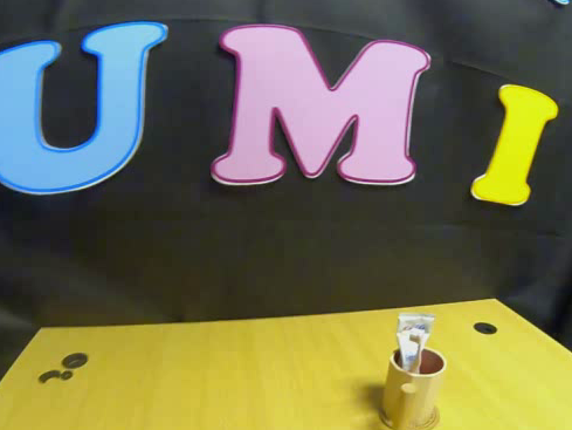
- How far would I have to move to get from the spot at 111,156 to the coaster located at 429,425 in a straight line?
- 65.5 cm.
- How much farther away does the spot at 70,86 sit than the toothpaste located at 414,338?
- 8.6 cm.
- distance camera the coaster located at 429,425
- 40.1 cm.
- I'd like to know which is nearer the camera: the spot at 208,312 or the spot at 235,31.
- The spot at 235,31.
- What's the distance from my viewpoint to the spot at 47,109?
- 49.3 cm.
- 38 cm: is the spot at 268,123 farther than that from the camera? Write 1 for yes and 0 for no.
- 1
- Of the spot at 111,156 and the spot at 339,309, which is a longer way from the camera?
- The spot at 339,309.
